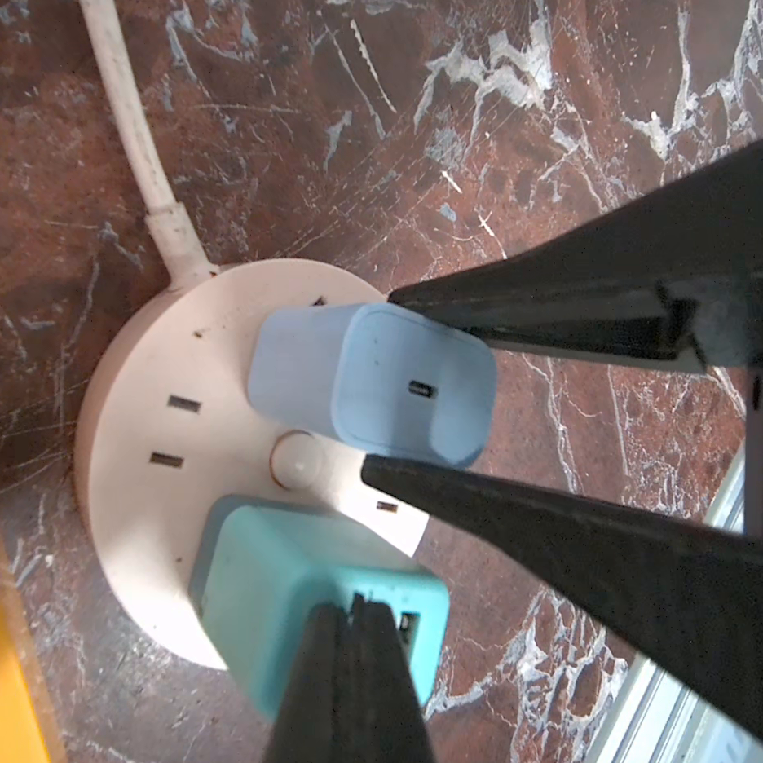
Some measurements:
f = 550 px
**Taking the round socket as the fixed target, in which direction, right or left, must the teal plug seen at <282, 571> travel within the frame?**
left

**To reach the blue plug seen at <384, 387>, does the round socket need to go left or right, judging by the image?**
right

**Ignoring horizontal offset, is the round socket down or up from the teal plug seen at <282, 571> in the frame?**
up

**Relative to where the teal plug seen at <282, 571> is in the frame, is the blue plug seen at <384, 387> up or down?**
up

